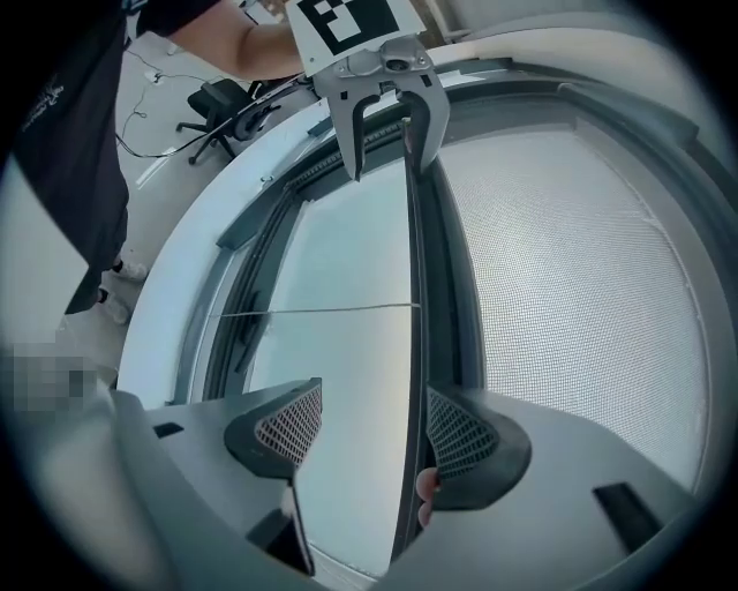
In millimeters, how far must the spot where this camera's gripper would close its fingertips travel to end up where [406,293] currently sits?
130

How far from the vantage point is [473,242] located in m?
0.20

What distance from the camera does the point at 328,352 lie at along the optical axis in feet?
0.76

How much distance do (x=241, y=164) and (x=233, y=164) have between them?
0.06 metres

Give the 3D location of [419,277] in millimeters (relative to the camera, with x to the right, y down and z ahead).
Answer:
(35, -14, 126)

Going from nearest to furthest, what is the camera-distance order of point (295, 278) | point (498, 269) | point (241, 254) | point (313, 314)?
point (498, 269)
point (313, 314)
point (295, 278)
point (241, 254)

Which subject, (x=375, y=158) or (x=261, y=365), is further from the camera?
(x=375, y=158)

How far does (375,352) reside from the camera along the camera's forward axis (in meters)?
0.20

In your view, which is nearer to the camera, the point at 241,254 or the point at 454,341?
the point at 454,341

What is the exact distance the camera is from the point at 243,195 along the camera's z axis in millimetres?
856

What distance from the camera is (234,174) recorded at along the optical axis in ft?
2.60

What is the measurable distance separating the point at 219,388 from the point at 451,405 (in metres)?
0.38

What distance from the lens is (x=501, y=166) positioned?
21.7 cm

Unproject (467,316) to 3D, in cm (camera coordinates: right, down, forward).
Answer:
(6.3, 1.4, 10.7)

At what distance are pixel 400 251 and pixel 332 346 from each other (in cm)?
16.6

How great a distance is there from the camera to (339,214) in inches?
14.71

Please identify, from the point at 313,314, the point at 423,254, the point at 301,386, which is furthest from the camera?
the point at 313,314

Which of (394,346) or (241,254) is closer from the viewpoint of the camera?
(394,346)

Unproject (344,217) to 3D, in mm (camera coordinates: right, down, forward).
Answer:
(-61, -171, 357)

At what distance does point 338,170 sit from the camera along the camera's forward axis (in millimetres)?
391

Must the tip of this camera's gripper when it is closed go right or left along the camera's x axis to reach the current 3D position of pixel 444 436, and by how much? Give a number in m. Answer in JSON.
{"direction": "right", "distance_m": 0.044}

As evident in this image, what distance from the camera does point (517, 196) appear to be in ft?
0.61

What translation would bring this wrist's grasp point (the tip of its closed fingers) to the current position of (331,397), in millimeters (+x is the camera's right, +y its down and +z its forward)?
(-45, 77, 95)

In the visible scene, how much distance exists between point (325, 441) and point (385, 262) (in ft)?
0.84

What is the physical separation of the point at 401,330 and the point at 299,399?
13.8 cm

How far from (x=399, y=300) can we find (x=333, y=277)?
0.426ft

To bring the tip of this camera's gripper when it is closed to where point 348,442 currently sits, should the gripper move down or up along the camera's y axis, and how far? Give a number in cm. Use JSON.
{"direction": "down", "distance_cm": 11.7}
